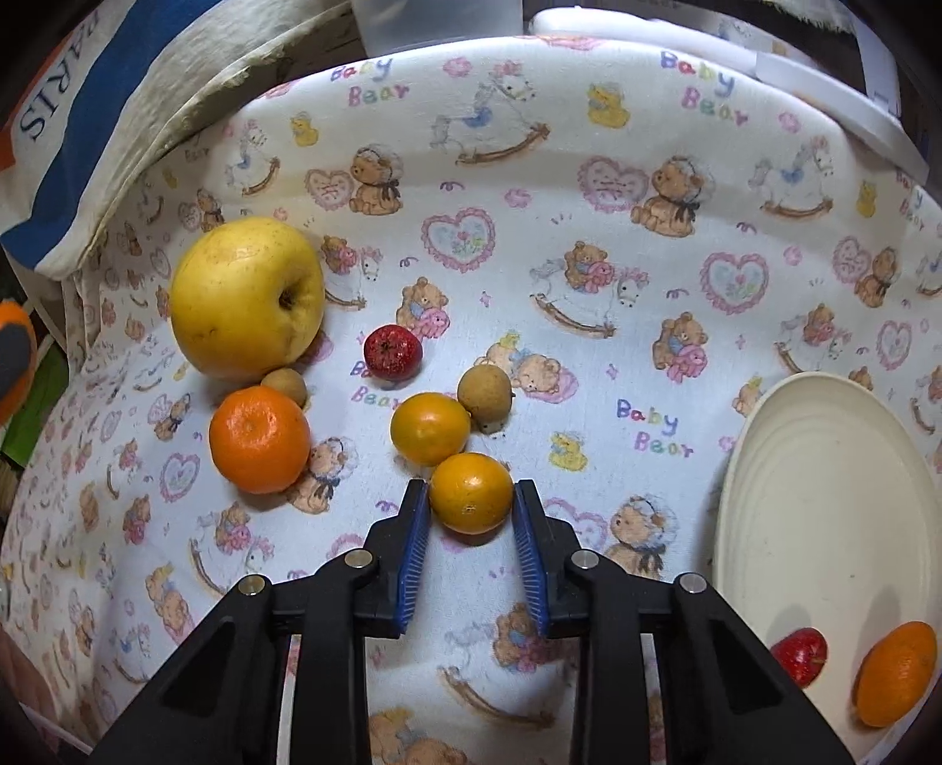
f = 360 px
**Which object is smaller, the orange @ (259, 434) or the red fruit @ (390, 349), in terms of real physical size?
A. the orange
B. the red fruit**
B

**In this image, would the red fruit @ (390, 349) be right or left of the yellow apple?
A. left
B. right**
B

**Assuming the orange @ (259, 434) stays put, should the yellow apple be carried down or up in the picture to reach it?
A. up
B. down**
B

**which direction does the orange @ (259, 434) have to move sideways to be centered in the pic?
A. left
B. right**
B

